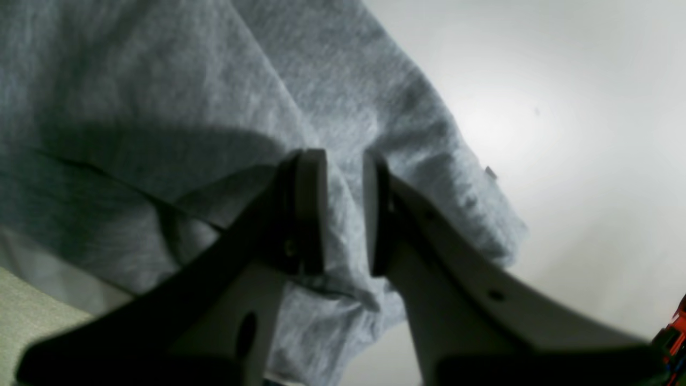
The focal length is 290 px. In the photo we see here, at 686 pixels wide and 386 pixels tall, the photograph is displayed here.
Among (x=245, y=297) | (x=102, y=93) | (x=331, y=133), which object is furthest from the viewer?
(x=331, y=133)

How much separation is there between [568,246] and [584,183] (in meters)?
0.064

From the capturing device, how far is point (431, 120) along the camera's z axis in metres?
0.151

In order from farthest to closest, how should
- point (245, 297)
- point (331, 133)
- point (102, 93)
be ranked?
point (331, 133)
point (102, 93)
point (245, 297)

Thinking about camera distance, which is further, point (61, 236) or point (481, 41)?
point (481, 41)

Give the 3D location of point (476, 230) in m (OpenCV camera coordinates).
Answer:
(0.071, 0.020, 0.157)

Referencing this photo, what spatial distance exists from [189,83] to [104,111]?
0.034 m

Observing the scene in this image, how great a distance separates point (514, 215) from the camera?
16.7cm

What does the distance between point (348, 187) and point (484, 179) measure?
7.4 cm

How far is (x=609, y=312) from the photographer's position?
0.355 meters

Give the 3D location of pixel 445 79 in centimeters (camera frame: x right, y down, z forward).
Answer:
(6.0, -6.8, 17.5)

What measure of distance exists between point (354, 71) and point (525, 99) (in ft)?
0.424

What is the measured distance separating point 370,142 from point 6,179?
6.26 inches

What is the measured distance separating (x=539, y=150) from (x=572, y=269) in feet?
0.513

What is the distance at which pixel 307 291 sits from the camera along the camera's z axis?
0.597 feet

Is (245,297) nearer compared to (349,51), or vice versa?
(245,297)

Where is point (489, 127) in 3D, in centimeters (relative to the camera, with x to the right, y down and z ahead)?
(9.9, -4.5, 19.9)

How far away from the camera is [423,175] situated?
15.4cm

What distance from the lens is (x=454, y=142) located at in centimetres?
14.9

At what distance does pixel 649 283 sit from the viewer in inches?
14.36

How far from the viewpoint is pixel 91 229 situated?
0.405 ft

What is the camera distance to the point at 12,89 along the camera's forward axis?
0.362 ft
